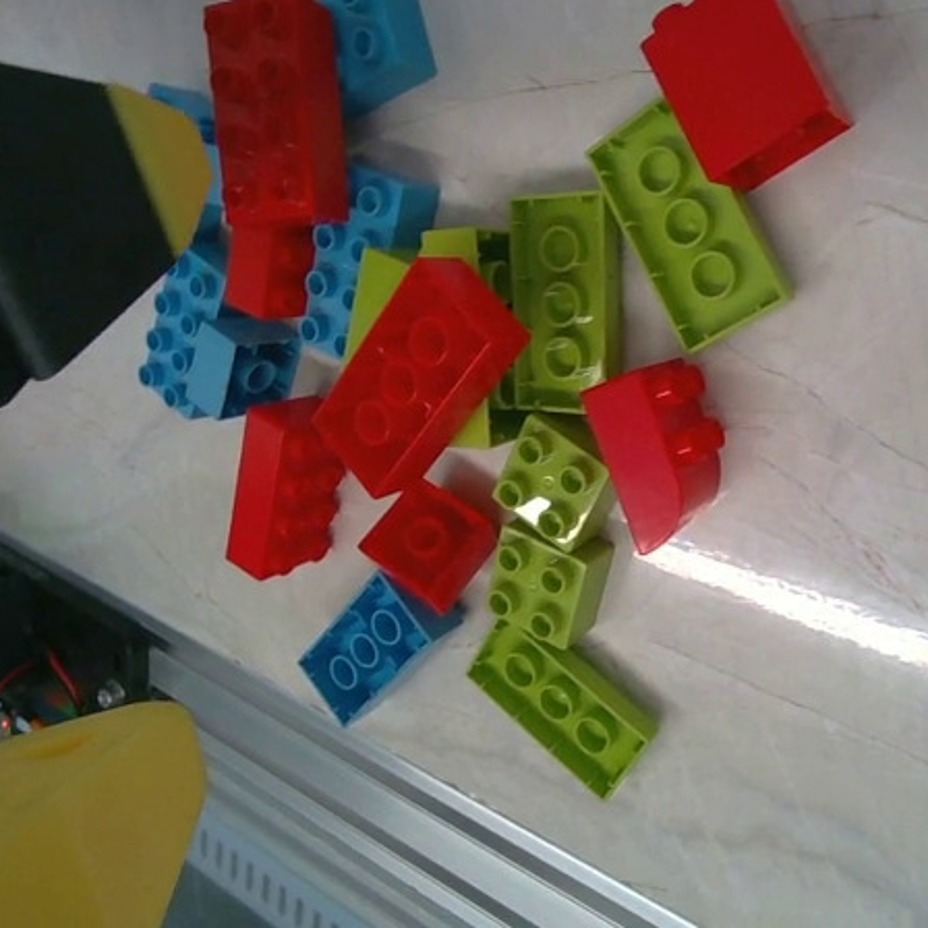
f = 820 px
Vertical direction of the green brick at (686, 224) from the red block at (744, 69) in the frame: down
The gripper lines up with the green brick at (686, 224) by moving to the right.
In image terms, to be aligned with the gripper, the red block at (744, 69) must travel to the left.
